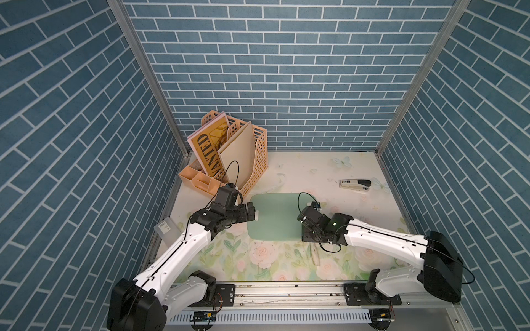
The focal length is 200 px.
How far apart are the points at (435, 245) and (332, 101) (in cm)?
75.1
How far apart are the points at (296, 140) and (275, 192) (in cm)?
35.6
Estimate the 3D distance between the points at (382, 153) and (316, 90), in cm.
61.9
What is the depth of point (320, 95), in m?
0.992
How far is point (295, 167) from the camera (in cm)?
116.2
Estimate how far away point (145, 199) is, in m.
0.881
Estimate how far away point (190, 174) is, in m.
1.067
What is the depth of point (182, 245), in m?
0.487
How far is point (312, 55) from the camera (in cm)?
84.8
